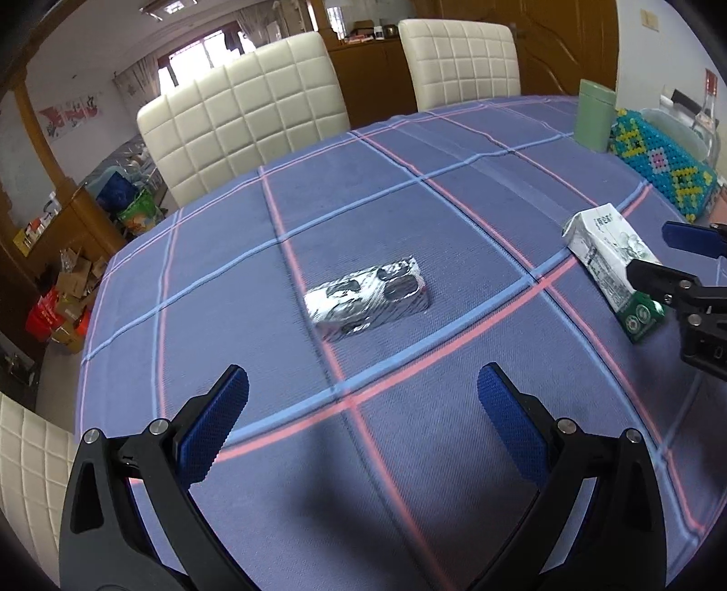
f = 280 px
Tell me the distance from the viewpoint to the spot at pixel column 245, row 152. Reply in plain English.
The estimated depth of the spot at pixel column 245, row 152 from the camera is 18.5 inches.

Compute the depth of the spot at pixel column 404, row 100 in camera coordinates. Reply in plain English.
The camera depth at the spot at pixel column 404, row 100 is 64.0 inches.

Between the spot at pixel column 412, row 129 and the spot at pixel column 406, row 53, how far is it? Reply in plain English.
The Euclidean distance from the spot at pixel column 406, row 53 to the spot at pixel column 412, row 129 measures 13.5 inches.

